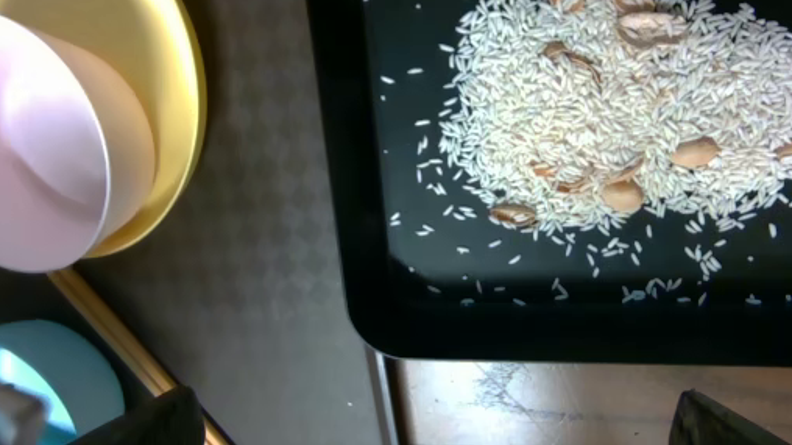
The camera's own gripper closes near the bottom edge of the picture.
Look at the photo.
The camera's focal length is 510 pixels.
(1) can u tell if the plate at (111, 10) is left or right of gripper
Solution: Left
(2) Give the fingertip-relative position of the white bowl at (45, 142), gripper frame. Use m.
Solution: Left: 0.212 m, up: 0.010 m, forward: 0.201 m
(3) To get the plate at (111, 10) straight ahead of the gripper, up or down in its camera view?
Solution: Up
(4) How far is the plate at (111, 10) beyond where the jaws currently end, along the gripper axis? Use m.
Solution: 0.201 m
